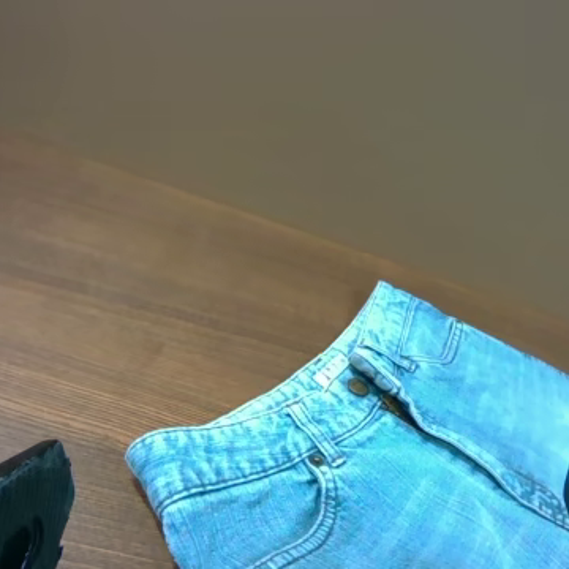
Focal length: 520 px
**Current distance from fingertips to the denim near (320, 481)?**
8.7 inches

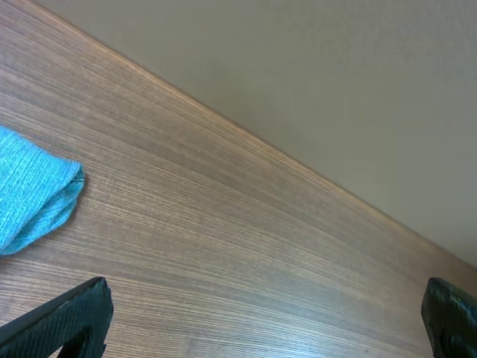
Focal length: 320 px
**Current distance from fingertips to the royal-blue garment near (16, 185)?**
9.9 inches

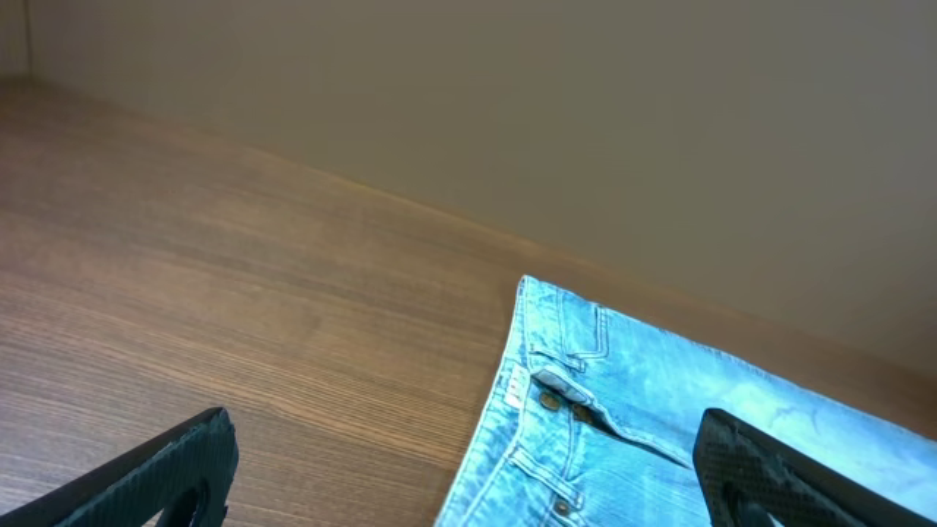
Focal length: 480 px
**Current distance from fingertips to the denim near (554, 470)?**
9.8 inches

